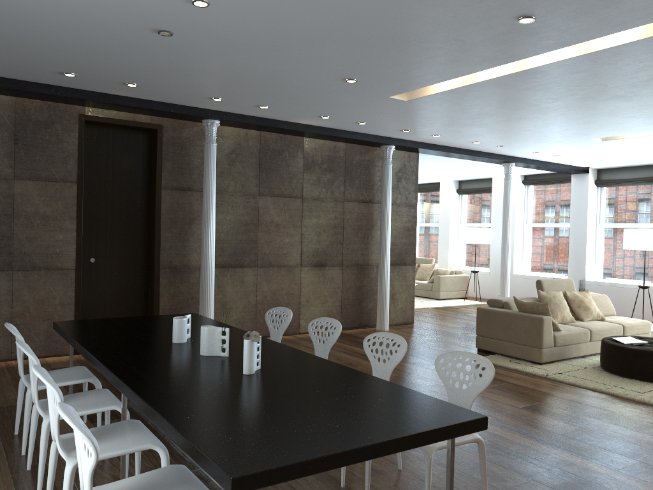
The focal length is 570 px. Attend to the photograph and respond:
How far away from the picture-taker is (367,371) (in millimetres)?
6223

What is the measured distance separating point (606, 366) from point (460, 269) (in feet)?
27.0

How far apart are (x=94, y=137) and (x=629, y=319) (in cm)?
763

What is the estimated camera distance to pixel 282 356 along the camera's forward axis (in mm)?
3497

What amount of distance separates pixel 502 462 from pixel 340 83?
3.74 m

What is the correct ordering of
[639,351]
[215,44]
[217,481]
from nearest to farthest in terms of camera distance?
[217,481]
[215,44]
[639,351]

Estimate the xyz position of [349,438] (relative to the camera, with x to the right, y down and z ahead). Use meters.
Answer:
(0.08, 0.72, 2.12)

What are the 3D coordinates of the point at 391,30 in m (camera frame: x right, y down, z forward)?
(0.48, -1.57, 4.15)

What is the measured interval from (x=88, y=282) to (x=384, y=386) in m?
5.15

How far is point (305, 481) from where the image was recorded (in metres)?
3.41

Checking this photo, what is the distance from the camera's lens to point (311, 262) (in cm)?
842

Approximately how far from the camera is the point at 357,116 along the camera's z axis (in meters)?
7.19

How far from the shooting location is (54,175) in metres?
6.43

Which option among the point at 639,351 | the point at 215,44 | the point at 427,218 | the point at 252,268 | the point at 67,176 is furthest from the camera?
the point at 427,218

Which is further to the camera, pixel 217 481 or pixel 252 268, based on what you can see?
pixel 252 268

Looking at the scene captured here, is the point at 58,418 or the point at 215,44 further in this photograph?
the point at 215,44

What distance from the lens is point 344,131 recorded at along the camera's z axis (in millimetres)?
8154

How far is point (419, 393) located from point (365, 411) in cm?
41

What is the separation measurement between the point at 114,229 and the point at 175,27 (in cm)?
353

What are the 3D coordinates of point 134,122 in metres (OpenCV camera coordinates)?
(-2.35, -1.50, 6.90)

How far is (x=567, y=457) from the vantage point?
3904mm

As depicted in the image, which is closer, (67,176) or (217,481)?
(217,481)

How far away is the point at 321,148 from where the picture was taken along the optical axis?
27.7 ft
